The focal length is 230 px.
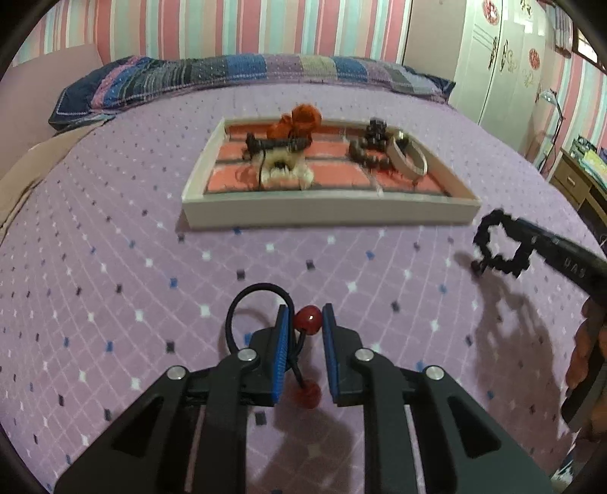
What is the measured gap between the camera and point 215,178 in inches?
10.32

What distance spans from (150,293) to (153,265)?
0.093 feet

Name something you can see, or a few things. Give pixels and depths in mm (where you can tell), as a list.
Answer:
- black hair tie [258,304]
- tray [326,215]: 208 mm
- black scrunchie [501,249]
- bed [114,266]: 160 mm

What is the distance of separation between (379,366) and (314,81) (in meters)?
1.097

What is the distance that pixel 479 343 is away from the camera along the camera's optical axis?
0.456 ft

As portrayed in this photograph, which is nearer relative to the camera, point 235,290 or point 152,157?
point 235,290

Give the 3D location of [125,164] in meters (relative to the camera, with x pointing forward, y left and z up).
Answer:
(0.296, 0.308, 0.146)

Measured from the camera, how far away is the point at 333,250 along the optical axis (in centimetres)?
19.5

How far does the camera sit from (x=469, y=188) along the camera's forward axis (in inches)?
9.64

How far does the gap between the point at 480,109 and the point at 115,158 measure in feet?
6.583

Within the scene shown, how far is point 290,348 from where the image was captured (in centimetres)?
10.7

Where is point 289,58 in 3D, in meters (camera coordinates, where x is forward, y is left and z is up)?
(0.790, 0.064, 0.851)

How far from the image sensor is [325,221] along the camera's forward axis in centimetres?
21.3

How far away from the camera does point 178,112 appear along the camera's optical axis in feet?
1.653

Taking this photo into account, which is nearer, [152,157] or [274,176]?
[274,176]

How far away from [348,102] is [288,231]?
0.607 metres

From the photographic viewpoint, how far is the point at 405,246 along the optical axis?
0.206 meters

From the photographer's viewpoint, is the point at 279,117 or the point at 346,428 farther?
the point at 279,117
